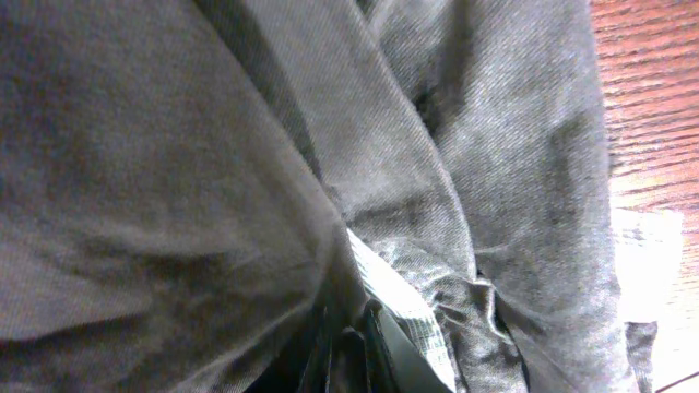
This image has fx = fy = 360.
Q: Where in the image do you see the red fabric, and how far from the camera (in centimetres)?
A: I can't spot any red fabric.
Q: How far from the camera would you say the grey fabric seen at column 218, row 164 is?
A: Its depth is about 7.5cm.
